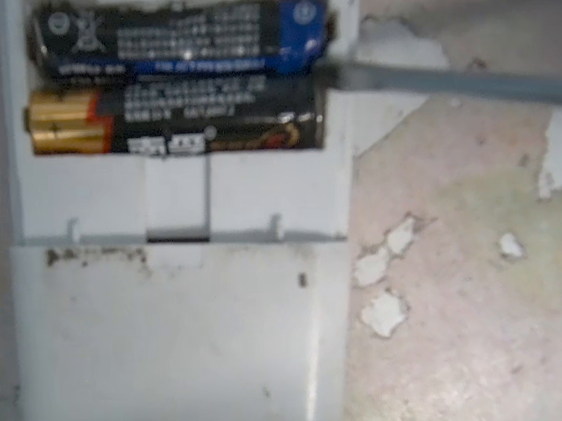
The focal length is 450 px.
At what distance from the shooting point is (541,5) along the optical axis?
0.10 meters

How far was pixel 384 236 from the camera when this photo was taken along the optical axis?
90 mm

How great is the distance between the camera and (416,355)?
0.09 metres

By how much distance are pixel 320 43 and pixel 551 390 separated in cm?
7.4

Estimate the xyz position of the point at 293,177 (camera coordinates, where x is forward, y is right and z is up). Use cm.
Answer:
(8.4, 0.1, 0.4)

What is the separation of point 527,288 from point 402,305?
23mm

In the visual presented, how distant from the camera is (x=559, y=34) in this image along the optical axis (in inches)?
3.79

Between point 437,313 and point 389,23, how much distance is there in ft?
0.16

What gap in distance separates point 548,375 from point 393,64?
0.06 metres

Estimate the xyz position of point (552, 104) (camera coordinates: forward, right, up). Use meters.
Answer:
(0.096, 0.044, 0.015)

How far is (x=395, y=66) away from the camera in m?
0.09

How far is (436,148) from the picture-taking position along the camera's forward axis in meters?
0.09

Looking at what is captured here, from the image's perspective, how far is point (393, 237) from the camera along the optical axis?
0.09 meters

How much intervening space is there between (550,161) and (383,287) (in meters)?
0.03

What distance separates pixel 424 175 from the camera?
9.2 cm

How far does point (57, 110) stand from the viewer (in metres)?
0.07

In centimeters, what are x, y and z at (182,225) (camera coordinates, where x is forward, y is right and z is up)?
(7.7, -1.7, -0.3)

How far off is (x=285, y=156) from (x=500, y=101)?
0.125 ft
